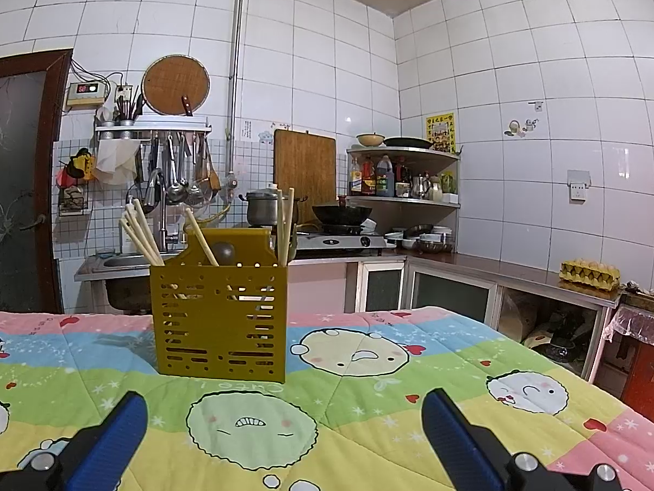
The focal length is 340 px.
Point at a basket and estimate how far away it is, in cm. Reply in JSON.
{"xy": [219, 320], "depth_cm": 36.2}
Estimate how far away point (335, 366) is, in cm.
39.5
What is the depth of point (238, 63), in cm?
159.9
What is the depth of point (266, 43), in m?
1.66
